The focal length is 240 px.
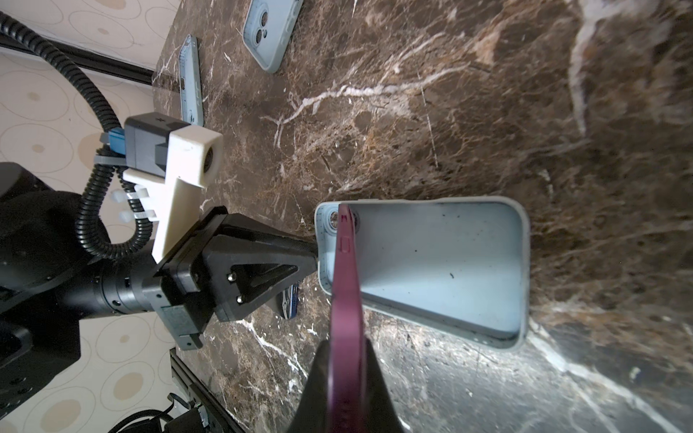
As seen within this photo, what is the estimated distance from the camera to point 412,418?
0.556ft

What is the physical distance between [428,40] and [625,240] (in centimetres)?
13.6

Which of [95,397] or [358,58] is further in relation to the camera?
[95,397]

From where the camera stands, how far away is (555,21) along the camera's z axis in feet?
0.357

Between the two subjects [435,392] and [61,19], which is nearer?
[435,392]

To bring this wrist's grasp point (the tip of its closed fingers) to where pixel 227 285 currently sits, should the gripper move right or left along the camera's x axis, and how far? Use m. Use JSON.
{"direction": "left", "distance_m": 0.088}

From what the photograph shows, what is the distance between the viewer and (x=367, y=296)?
18.1cm

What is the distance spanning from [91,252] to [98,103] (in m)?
0.094

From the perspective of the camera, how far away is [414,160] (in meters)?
0.158

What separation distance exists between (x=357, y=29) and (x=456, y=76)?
91 millimetres

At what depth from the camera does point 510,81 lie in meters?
0.121

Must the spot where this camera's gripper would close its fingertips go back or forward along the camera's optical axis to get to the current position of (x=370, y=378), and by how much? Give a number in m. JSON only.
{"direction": "back", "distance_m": 0.023}

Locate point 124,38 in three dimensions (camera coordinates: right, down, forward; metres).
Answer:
(-0.527, -0.392, 0.573)

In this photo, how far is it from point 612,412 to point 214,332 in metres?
0.498

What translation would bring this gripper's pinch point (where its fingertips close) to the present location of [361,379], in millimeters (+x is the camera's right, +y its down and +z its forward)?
(5, -10, -30)

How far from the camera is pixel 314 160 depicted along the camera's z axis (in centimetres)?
22.5

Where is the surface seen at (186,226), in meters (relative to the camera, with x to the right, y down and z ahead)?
(-0.122, 0.008, 0.185)

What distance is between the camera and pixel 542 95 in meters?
0.113

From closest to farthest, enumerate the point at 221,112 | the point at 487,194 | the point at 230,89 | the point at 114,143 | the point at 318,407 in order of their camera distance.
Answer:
1. the point at 318,407
2. the point at 487,194
3. the point at 114,143
4. the point at 230,89
5. the point at 221,112

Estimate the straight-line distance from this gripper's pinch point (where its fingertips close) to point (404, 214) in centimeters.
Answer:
9.3

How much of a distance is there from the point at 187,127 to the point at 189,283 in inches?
3.73

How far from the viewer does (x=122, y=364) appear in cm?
61.6

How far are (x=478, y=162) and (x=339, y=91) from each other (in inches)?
4.83

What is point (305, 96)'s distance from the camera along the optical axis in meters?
0.228

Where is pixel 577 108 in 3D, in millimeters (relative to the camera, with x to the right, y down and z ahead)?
(101, -43, 105)

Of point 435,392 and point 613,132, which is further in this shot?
point 435,392

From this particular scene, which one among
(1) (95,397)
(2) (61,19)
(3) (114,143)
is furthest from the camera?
(1) (95,397)
